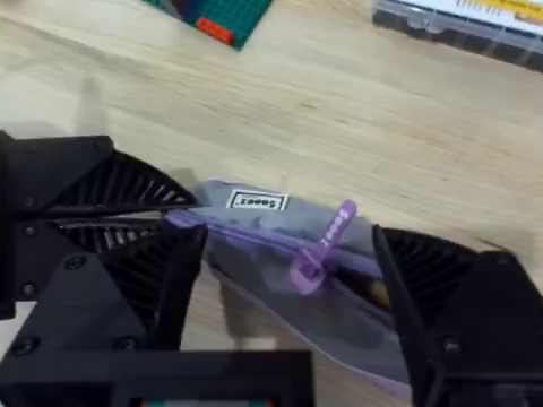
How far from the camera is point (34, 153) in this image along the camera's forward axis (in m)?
0.226

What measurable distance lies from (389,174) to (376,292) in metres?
0.096

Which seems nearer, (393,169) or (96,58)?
(393,169)

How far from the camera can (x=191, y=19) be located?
0.361 metres

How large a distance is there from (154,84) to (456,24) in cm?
24.6

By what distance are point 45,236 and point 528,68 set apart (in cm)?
34.6

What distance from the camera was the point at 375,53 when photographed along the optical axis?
13.02 inches

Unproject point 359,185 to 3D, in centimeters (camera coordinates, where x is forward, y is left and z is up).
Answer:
(31.6, -6.8, 1.4)

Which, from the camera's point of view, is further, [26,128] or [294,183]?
[26,128]

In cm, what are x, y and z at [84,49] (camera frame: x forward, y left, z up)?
(38.0, 17.0, 14.1)

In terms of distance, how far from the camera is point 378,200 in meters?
0.312

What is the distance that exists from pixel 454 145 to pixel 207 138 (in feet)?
0.639

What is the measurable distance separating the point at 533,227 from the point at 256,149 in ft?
0.700

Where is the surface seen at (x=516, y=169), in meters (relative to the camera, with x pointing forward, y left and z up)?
(0.298, -0.180, 0.025)

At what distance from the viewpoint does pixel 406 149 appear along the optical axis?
1.030 ft

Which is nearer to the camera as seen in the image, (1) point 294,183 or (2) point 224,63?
(1) point 294,183

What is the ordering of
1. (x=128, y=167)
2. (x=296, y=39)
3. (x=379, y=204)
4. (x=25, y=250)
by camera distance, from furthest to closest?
(x=296, y=39)
(x=379, y=204)
(x=128, y=167)
(x=25, y=250)

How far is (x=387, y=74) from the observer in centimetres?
32.6

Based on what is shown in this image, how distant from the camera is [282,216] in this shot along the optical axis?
25.3cm

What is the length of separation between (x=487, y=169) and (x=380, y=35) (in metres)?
0.136

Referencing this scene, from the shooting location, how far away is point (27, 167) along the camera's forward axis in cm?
22.4

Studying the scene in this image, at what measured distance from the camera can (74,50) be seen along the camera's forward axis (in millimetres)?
382

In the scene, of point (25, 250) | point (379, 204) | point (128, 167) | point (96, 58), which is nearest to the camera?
point (25, 250)
